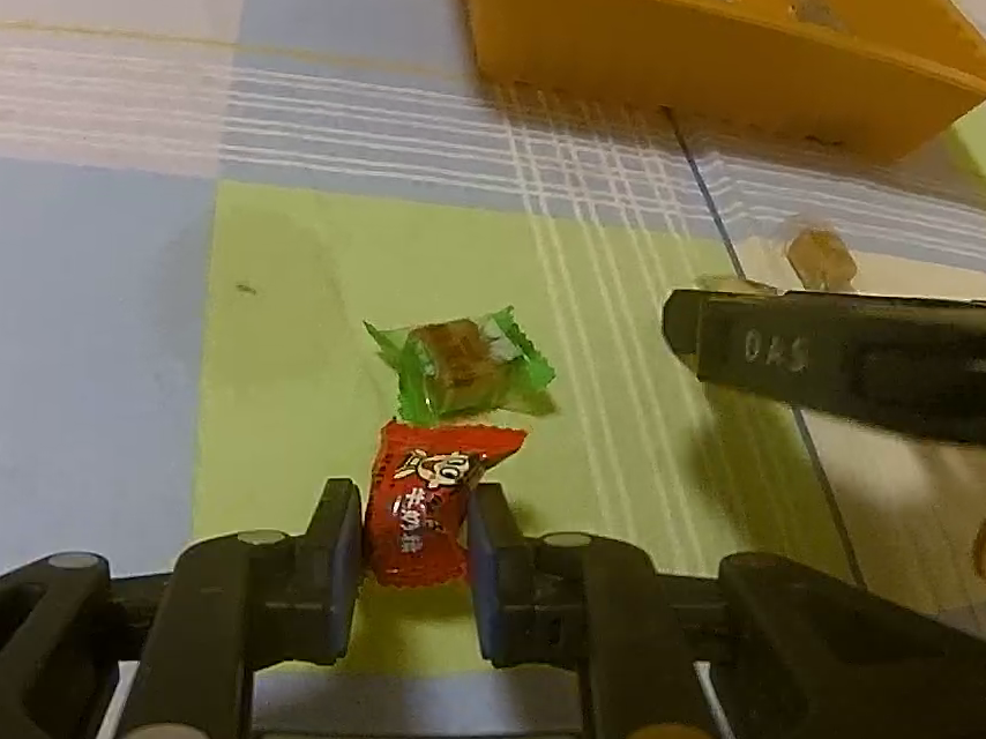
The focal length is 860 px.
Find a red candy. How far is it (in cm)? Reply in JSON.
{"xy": [425, 506], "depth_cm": 15.5}
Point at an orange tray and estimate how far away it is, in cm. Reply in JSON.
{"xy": [685, 68], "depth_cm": 31.2}
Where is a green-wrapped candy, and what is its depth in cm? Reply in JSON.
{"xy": [460, 356], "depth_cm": 21.5}
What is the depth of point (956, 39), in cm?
34.7
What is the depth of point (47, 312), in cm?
21.2
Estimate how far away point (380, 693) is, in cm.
16.7
